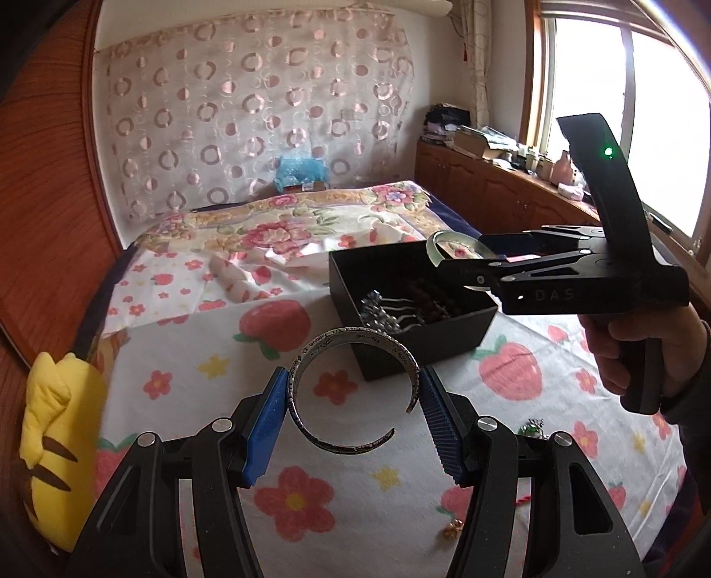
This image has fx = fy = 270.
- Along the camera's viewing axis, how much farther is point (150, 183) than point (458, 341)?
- By about 1.178 meters.
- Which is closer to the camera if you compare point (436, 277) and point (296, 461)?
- Closer: point (296, 461)
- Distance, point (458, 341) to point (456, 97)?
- Looks like 2.417 meters.
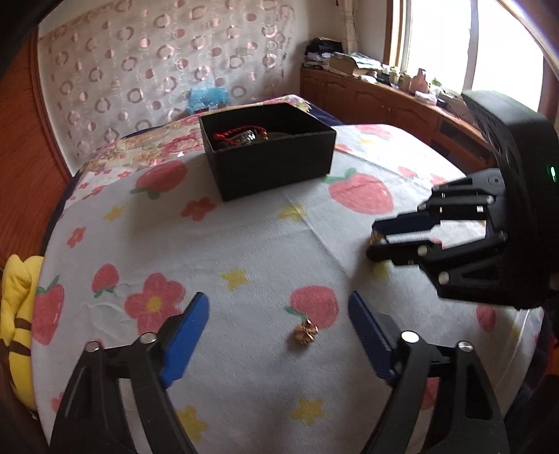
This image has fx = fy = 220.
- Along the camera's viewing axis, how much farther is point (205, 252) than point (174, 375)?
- By about 0.107 meters.
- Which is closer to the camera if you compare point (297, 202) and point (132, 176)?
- Closer: point (297, 202)
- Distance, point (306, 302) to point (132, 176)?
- Looks like 0.288 meters.
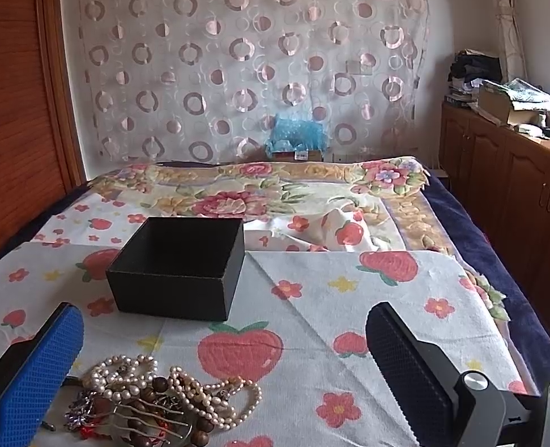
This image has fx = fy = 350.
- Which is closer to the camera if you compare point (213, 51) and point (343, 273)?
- Closer: point (343, 273)
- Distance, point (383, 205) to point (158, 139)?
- Looks like 1.591 meters.
